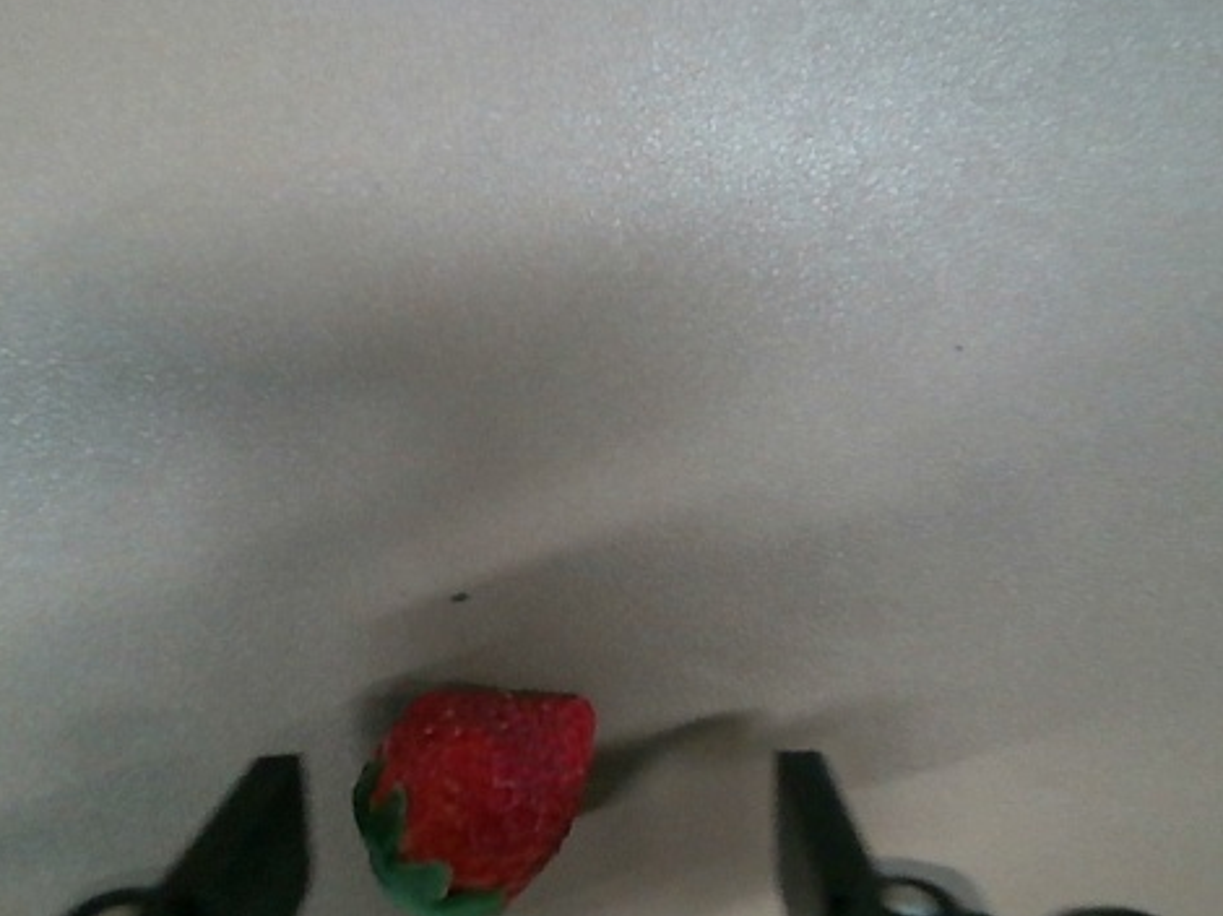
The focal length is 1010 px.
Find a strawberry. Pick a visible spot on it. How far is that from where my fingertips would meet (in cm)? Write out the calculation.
Where the fingertips would meet: at (541, 787), depth ~ 16.4 cm
Strawberry: at (472, 792), depth ~ 14.6 cm
Ahead = object depth - fingertip depth = 14.6 - 16.4 = -1.8 cm
Right of the fingertips ~ -0.9 cm
Down from the fingertips ~ -0.6 cm
Total distance = sqrt(ahead**2 + right**2 + down**2) = sqrt((-1.8)**2 + (-0.9)**2 + (-0.6)**2) = 2.1 cm
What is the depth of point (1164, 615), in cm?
16.5
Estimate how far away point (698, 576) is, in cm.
16.2
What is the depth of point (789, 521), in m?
0.161
